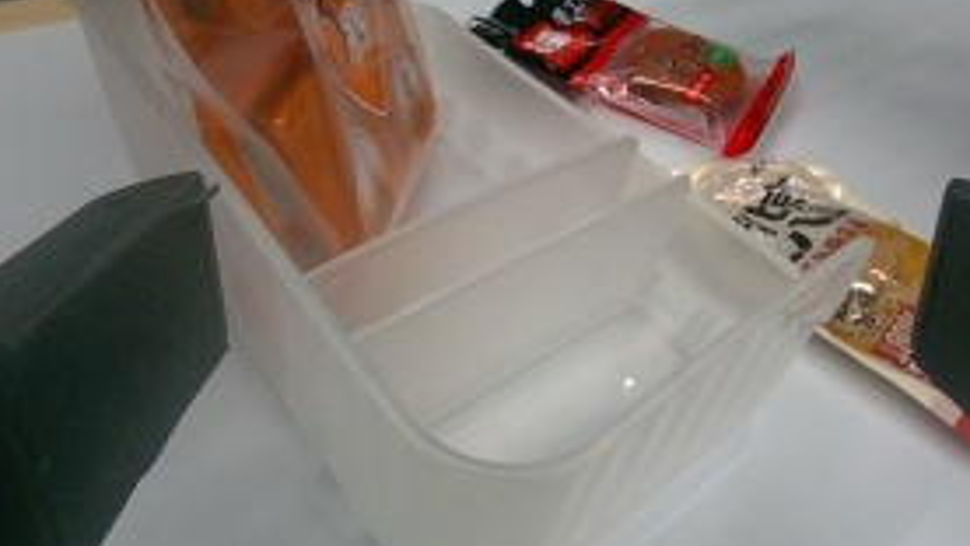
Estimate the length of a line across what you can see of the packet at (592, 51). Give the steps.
Physical size ~ 15.1 cm
Endpoints: (487, 18), (770, 108)
Apparent size = sqrt((770 - 487)**2 + (108 - 18)**2) = 297 px
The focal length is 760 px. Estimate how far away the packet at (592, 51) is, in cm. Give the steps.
Depth = focal length * physical size / apparent size = 760 * 15.1 / 297 = 38.6 cm
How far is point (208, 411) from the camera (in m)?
0.231
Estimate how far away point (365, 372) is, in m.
0.138
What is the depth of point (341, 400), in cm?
15.9
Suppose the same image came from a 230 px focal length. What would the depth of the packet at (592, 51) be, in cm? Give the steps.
Depth = focal length * physical size / apparent size = 230 * 15.1 / 297 = 11.7 cm
